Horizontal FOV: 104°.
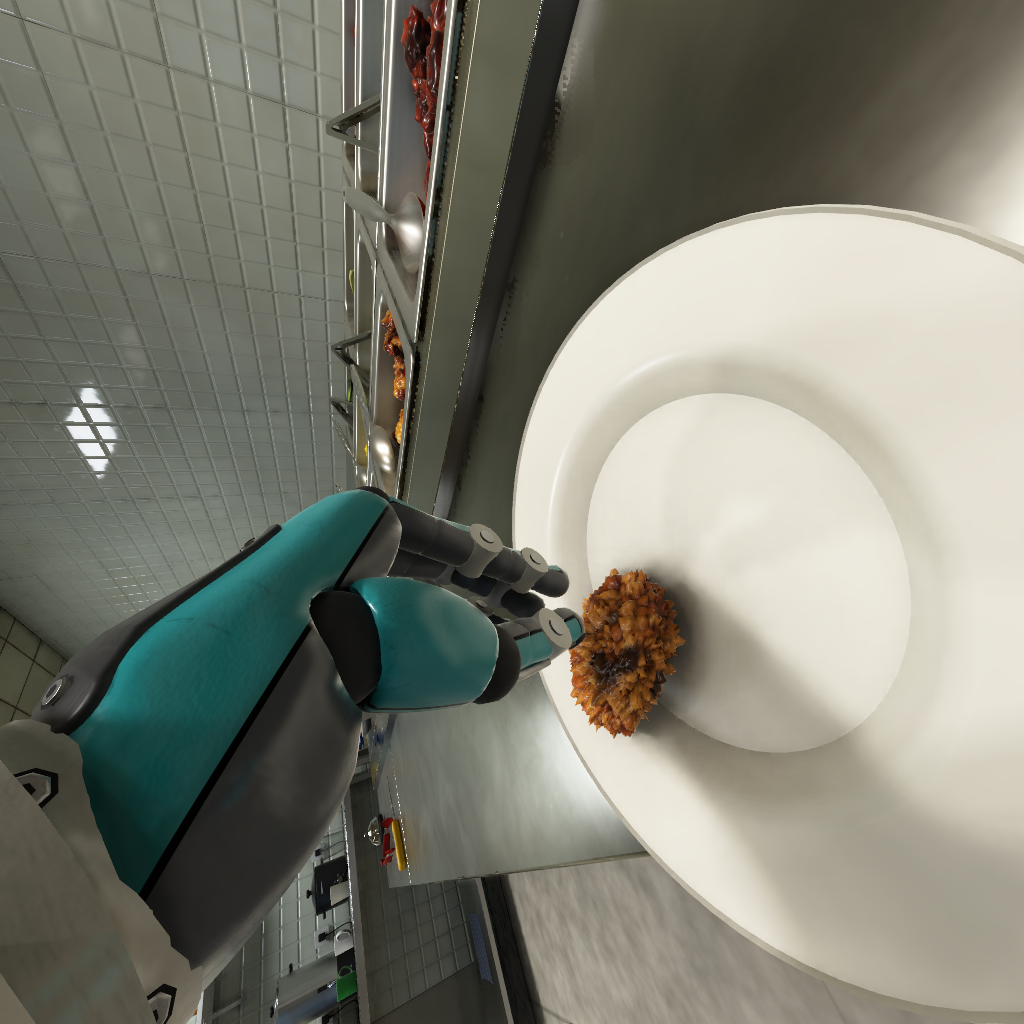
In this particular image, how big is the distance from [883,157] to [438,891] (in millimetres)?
3917

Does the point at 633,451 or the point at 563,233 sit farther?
the point at 563,233

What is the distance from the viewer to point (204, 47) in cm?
116.2

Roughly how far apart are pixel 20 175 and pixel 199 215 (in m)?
0.443

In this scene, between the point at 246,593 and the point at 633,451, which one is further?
the point at 633,451

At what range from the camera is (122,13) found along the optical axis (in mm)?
1075

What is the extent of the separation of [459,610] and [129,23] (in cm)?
200.1

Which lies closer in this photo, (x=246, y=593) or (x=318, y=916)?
(x=246, y=593)

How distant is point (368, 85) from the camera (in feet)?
1.981

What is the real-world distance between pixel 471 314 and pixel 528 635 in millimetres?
248

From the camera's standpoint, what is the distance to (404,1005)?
241.8 cm

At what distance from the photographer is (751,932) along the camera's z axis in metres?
0.101

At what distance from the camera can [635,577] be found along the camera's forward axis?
0.143 meters

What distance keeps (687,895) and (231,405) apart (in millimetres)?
2647

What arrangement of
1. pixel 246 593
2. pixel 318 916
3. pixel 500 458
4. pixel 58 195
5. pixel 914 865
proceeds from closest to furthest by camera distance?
pixel 246 593 < pixel 914 865 < pixel 500 458 < pixel 58 195 < pixel 318 916

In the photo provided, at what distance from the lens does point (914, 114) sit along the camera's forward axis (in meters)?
0.081

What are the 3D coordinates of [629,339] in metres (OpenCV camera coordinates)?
(0.039, -0.057, 0.130)

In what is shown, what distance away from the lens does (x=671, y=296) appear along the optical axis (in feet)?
0.369

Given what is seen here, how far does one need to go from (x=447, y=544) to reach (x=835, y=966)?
4.87 inches

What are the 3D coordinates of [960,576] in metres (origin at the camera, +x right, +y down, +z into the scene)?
(0.077, 0.011, 0.068)

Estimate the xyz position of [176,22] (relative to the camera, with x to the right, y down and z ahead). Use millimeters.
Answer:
(-947, -1382, 1116)

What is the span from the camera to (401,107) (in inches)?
17.28

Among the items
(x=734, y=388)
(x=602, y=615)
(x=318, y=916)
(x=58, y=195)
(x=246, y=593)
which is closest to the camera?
(x=246, y=593)
